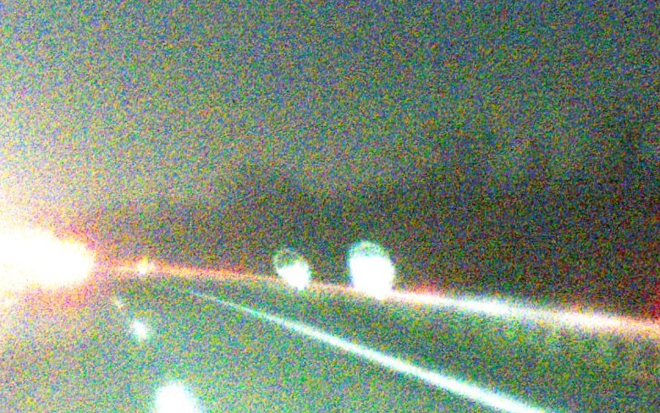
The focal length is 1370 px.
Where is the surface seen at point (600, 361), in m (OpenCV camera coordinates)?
(4.35, 2.39, 22.43)

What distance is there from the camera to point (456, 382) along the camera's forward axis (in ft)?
59.3

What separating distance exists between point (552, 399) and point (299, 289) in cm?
4132

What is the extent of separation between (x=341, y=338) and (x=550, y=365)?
609 cm

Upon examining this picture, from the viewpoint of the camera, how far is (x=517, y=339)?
27826 mm

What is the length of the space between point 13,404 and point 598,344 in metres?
11.2

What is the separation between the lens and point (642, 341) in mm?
21113

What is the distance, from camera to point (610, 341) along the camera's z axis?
74.1 ft

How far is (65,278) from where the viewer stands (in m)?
74.6

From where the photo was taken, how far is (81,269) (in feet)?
246

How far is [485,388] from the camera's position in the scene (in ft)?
54.9

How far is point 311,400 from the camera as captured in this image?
15.2 meters

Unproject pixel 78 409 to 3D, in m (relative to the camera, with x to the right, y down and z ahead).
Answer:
(-2.60, 2.00, 13.93)

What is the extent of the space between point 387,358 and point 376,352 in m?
1.19

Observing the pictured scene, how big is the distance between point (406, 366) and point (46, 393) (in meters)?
6.45

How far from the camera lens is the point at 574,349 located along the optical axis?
24.1m

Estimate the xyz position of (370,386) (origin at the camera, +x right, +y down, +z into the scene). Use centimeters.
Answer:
(49, 213, 1696)
